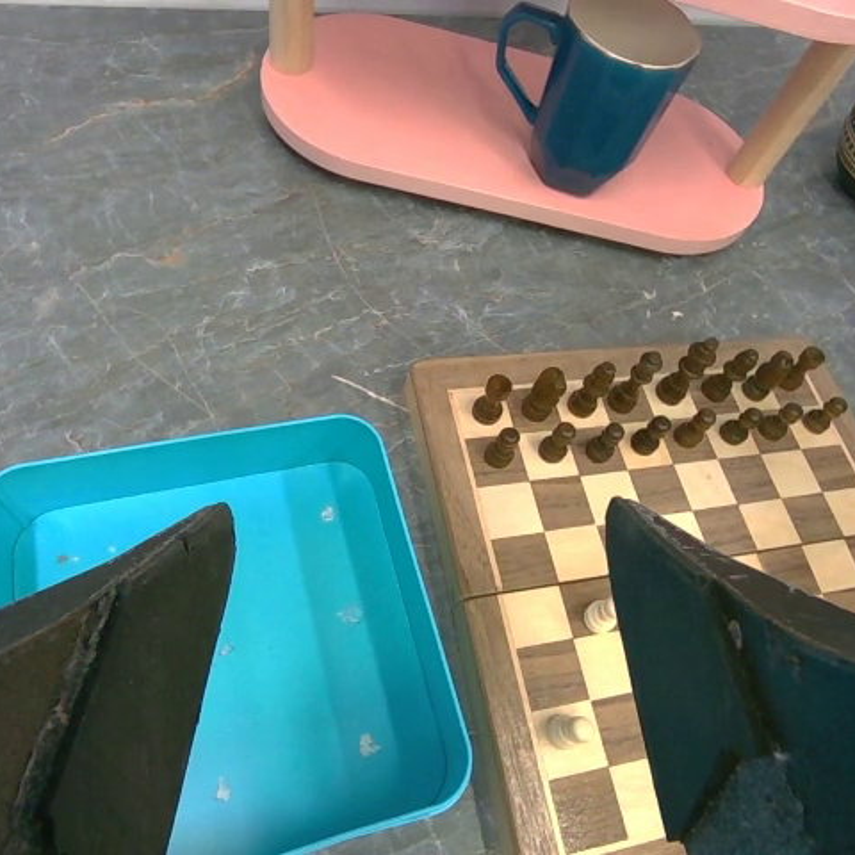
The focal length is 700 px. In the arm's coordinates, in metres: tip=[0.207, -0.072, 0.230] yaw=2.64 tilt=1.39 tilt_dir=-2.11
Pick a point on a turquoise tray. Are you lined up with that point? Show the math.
Turquoise tray: pixel (332, 738)
Where the gripper would land if lowered vertically: (346, 693)
Error right in the image ≈ -0.005 m
Error up in the image ≈ -0.020 m
Image right, in the arm's axes = (cos(yaw), sin(yaw)) = (cos(2.64), sin(2.64)) = (-0.877, 0.481)
Image up, in the arm's axes = (-sin(yaw), cos(yaw)) = (-0.481, -0.877)
Move = error right × image right + error up × image up = -0.005 × (-0.877, 0.481) + (-0.020) × (-0.481, -0.877) = (0.014, 0.015) m
Goal = tip + move = (0.207, -0.072) + (0.014, 0.015) = (0.221, -0.057) m
Length of the move = √(0.014² + 0.015²) = 0.021 m
Lined up (within 0.02 m)? 0.021 ≥ 0.02, so no
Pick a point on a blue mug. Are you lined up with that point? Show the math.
Blue mug: pixel (624, 52)
Where the gripper would land if lowered vertically: (346, 693)
Error right in the image ≈ 0.134 m
Error up in the image ≈ 0.329 m
Image right, in the arm's axes = (cos(yaw), sin(yaw)) = (cos(2.64), sin(2.64)) = (-0.877, 0.481)
Image up, in the arm's axes = (-sin(yaw), cos(yaw)) = (-0.481, -0.877)
Move = error right × image right + error up × image up = 0.134 × (-0.877, 0.481) + 0.329 × (-0.481, -0.877) = (-0.276, -0.224) m
Goal = tip + move = (0.207, -0.072) + (-0.276, -0.224) = (-0.069, -0.296) m
Length of the move = √((-0.276)² + (-0.224)²) = 0.355 m
Lined up (within 0.02 m)? 0.355 ≥ 0.02, so no
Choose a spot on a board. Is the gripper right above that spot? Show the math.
Board: pixel (802, 506)
Where the gripper would land if lowered vertically: (346, 693)
Error right in the image ≈ 0.263 m
Error up in the image ≈ 0.105 m
Image right, in the arm's axes = (cos(yaw), sin(yaw)) = (cos(2.64), sin(2.64)) = (-0.877, 0.481)
Image up, in the arm's axes = (-sin(yaw), cos(yaw)) = (-0.481, -0.877)
Move = error right × image right + error up × image up = 0.263 × (-0.877, 0.481) + 0.105 × (-0.481, -0.877) = (-0.281, 0.034) m
Goal = tip + move = (0.207, -0.072) + (-0.281, 0.034) = (-0.074, -0.038) m
Length of the move = √((-0.281)² + 0.034²) = 0.283 m
Lined up (within 0.02 m)? 0.283 ≥ 0.02, so no
